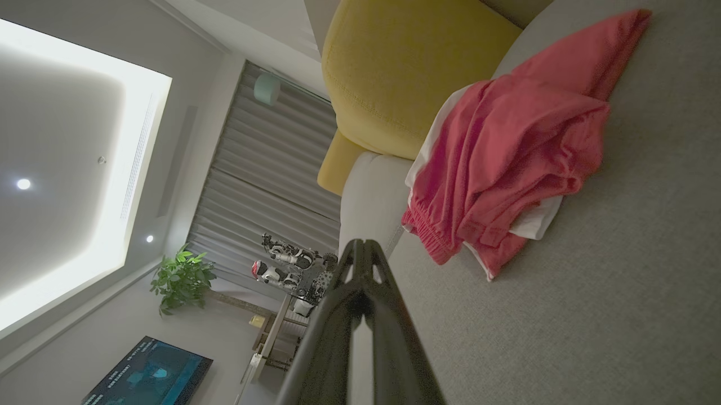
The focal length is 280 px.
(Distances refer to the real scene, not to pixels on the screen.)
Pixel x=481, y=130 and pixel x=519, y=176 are 5 centimeters apart.
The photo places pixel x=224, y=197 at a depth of 377 centimeters.
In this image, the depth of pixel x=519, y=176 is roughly 19 centimeters.
